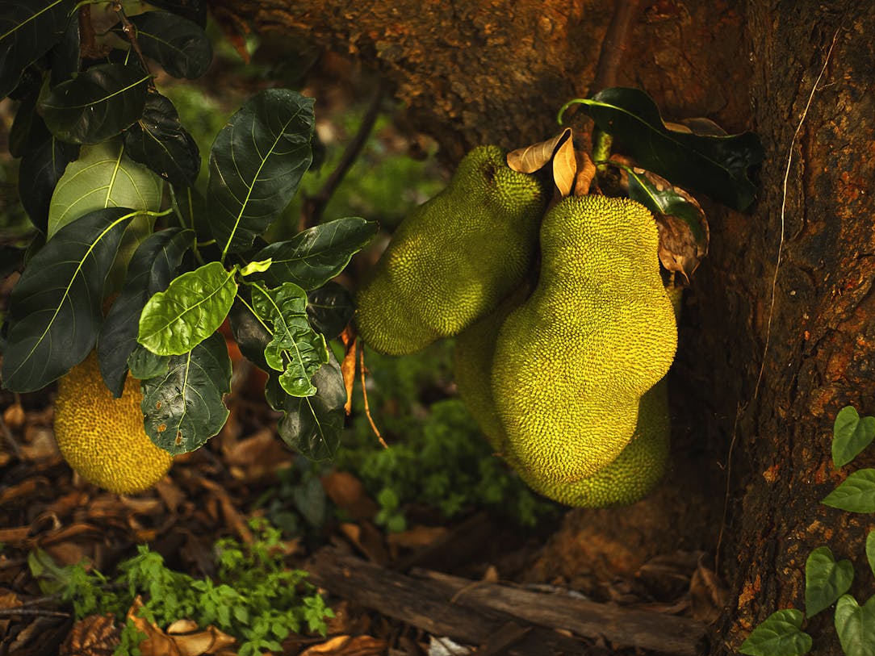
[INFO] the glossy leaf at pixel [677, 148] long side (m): 0.22
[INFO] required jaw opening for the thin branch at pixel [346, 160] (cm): 2
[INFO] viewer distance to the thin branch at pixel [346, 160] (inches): 77
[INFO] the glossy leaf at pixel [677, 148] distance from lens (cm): 147
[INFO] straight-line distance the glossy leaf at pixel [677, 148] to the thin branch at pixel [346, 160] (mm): 647
